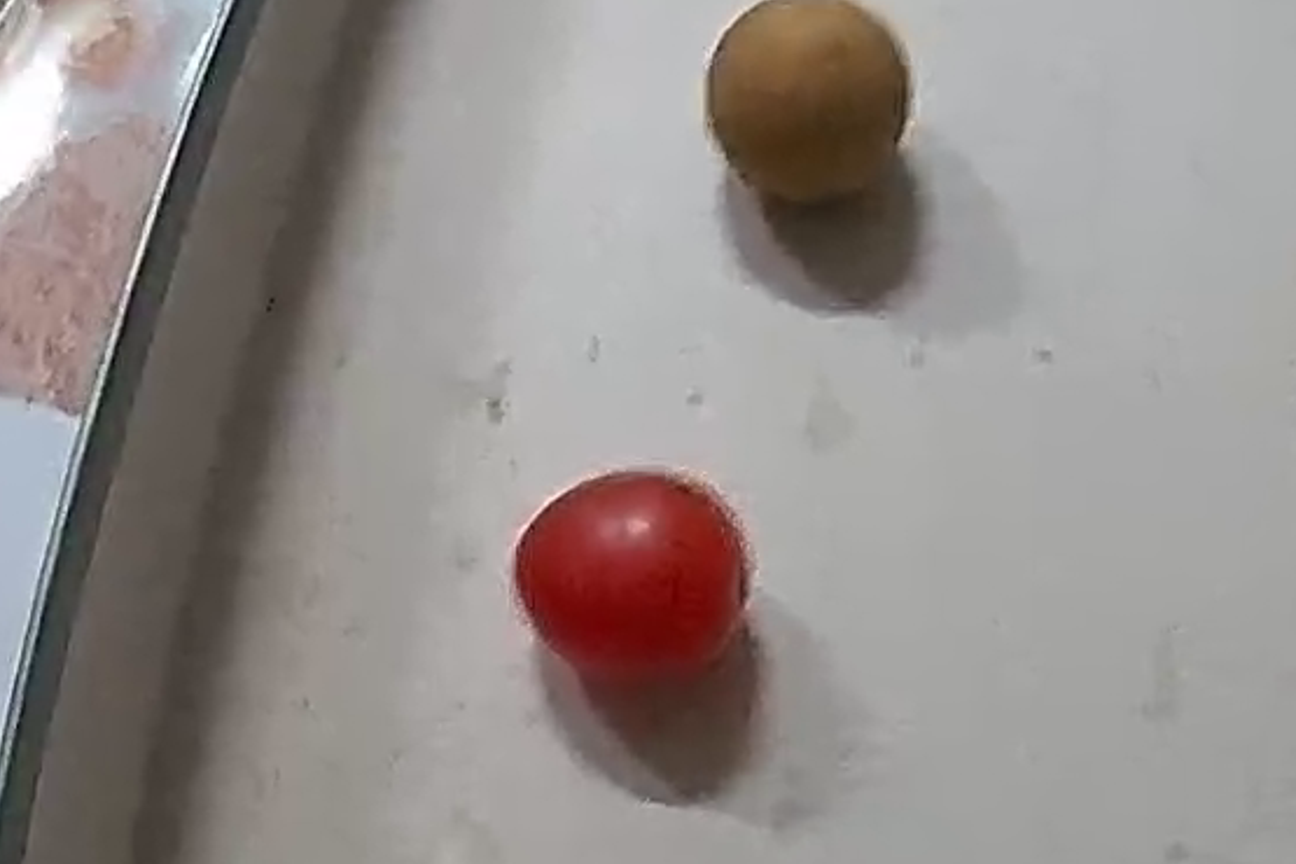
Question: Compute the depth of the red cherry tomato @ (633, 563) in camera coordinates. Tell me briefly.
Answer: Estimated at 0.143 m.

Question: Could a parallel gripper set to 0.05 m close around the red cherry tomato @ (633, 563)? True or false?
Answer: True

Question: What distance is the brown round fruit @ (804, 78) from the camera at? Tell me briefly.
Answer: About 0.158 m from the camera.

